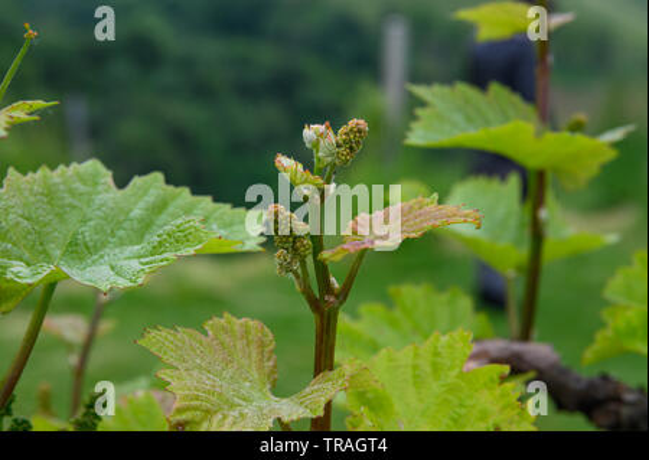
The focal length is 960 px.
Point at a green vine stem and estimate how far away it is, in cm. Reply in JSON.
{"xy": [85, 354], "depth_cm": 53.8}
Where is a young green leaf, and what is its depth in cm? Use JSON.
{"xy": [504, 131], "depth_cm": 47.7}
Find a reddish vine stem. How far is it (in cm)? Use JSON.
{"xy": [328, 310], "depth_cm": 35.3}
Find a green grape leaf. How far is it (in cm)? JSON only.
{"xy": [232, 378], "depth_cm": 35.7}
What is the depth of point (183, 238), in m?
0.367
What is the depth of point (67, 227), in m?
0.399
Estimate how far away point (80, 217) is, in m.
0.404
